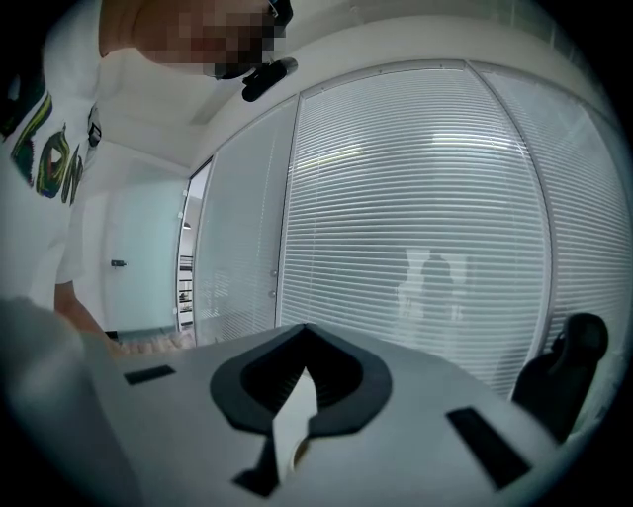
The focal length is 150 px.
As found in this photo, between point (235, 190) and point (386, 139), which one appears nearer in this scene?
point (386, 139)

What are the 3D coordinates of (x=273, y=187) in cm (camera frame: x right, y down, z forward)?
(-22.4, -34.1, 75.5)

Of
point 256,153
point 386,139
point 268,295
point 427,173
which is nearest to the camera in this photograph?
point 427,173

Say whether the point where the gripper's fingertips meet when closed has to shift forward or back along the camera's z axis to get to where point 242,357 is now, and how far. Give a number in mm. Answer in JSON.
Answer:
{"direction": "back", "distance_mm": 46}

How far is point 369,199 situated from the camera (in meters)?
0.511

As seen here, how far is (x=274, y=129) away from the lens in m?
0.826

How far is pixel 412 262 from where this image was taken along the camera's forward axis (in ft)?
1.400

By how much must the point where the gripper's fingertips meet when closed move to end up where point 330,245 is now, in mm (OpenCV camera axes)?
(68, -76, 463)

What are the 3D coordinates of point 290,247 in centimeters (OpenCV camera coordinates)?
(-11.1, -1.8, 66.3)

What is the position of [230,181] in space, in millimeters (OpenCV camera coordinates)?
(-650, -536, 1009)

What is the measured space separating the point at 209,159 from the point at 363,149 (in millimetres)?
1807

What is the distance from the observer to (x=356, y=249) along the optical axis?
1.710 ft

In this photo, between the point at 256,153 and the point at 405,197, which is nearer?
the point at 405,197

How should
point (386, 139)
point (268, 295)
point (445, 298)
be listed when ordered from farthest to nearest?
point (268, 295) > point (386, 139) > point (445, 298)

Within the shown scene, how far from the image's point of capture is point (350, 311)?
1.669 feet

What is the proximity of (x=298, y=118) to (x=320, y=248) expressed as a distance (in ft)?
2.685

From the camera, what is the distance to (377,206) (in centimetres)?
49.6

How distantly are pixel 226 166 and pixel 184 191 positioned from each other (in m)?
1.335

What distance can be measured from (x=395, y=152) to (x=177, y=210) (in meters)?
2.596

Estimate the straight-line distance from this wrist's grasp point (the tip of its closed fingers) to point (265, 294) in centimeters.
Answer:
67.4

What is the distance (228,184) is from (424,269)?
4.320 ft

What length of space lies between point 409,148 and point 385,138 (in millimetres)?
112

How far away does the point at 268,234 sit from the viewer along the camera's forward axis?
29.08 inches

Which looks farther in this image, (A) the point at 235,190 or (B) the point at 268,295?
(A) the point at 235,190

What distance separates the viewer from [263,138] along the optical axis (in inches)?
34.25

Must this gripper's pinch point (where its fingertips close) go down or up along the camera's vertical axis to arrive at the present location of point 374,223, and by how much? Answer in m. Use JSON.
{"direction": "up", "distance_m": 0.150}

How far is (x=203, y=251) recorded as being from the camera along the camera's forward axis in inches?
45.03
